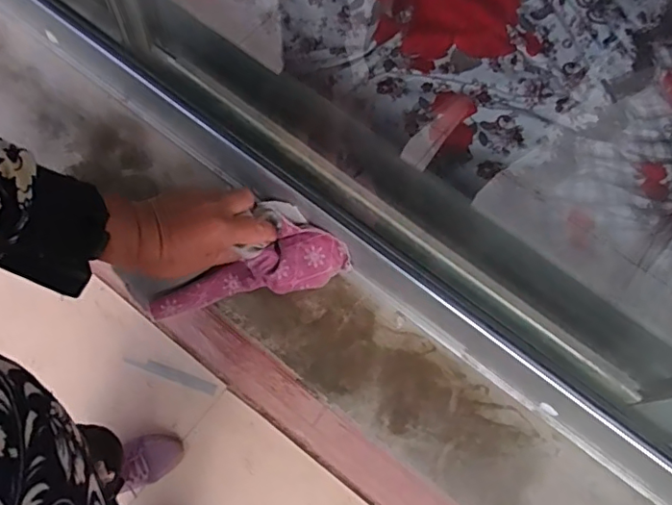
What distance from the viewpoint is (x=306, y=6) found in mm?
947

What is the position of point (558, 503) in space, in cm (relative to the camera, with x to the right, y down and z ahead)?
(20.1, 22.7, 50.3)

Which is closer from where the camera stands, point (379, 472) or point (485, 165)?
point (485, 165)

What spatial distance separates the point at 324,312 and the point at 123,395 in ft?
2.828

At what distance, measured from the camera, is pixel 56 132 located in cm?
59.3

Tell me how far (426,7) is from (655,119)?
1.399ft

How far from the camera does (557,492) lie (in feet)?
1.661

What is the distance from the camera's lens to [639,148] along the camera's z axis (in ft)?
2.985

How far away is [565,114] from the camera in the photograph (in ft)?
2.953

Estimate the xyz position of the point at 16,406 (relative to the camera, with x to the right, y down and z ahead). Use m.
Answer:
(-0.128, 0.062, 0.221)

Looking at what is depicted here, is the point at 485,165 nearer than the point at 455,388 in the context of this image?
No

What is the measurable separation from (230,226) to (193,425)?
0.851m

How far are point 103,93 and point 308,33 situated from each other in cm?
42.8

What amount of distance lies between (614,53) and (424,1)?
34.3 centimetres

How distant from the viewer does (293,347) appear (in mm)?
524

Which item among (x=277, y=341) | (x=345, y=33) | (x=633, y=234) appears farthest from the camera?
(x=345, y=33)

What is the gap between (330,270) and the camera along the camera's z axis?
0.529 metres

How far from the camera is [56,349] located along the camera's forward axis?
3.997ft

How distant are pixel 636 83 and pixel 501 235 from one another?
0.574 m

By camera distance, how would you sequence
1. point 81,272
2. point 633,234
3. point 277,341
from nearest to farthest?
1. point 81,272
2. point 277,341
3. point 633,234

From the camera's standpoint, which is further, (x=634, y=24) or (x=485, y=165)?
(x=634, y=24)

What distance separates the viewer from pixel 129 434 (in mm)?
1197

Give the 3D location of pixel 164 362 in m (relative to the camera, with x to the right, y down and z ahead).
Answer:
(-0.385, 0.247, 1.243)
